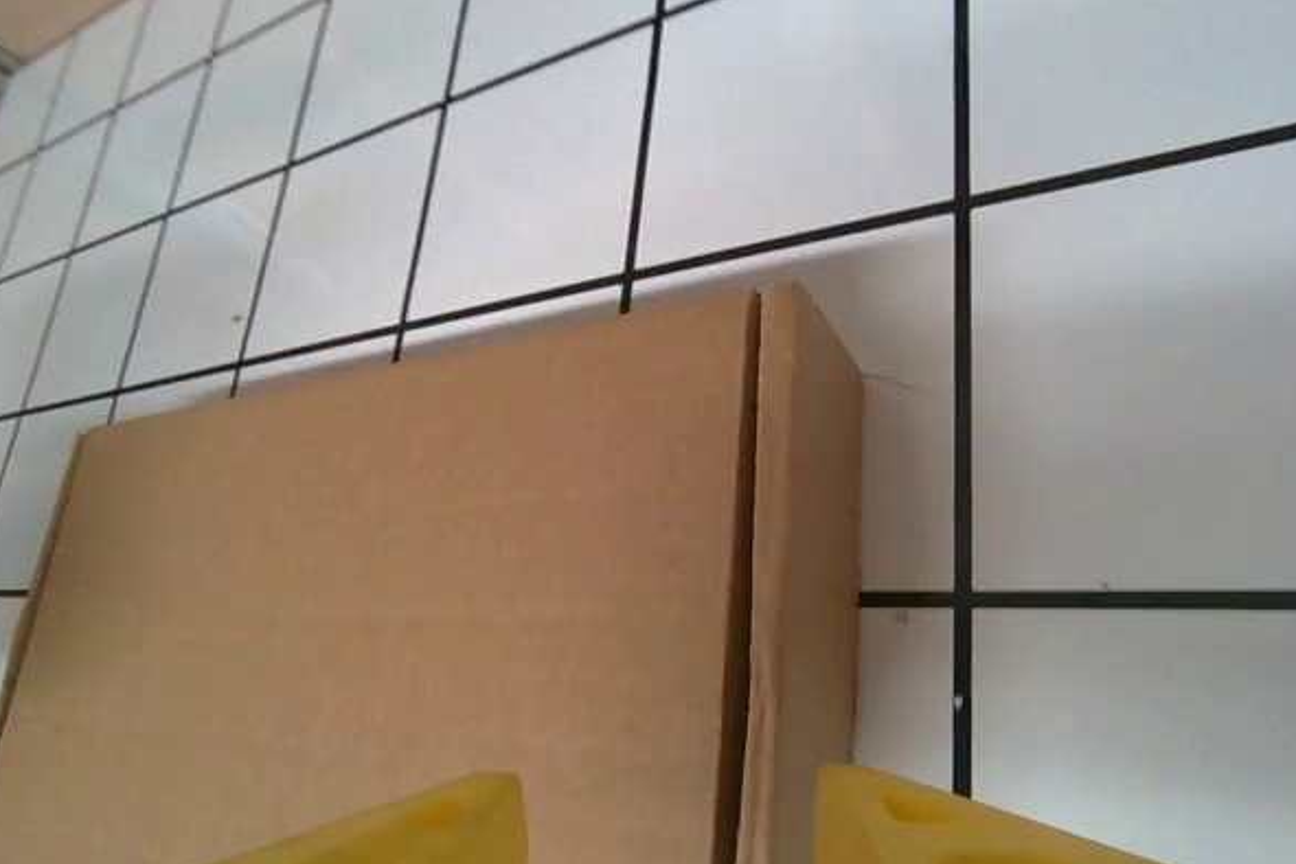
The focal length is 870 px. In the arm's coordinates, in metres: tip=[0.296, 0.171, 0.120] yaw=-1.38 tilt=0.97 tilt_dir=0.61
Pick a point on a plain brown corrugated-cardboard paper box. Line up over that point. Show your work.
Plain brown corrugated-cardboard paper box: pixel (555, 558)
Where the gripper would land: (936, 828)
Offset right in the image: about -0.060 m
Offset up in the image: about 0.054 m
Image right, in the arm's axes = (cos(yaw), sin(yaw)) = (cos(-1.38), sin(-1.38)) = (0.190, -0.982)
Image up, in the arm's axes = (-sin(yaw), cos(yaw)) = (0.982, 0.190)
Move = offset right * image right + offset up * image up = -0.060 * (0.190, -0.982) + 0.054 * (0.982, 0.190) = (0.042, 0.069) m
New position = tip + move = (0.296, 0.171) + (0.042, 0.069) = (0.338, 0.240) m
Distance to move = sqrt(0.042^2 + 0.069^2) = 0.081 m
Lined up before the move (within 0.02 m)? 0.081 >= 0.02, so no
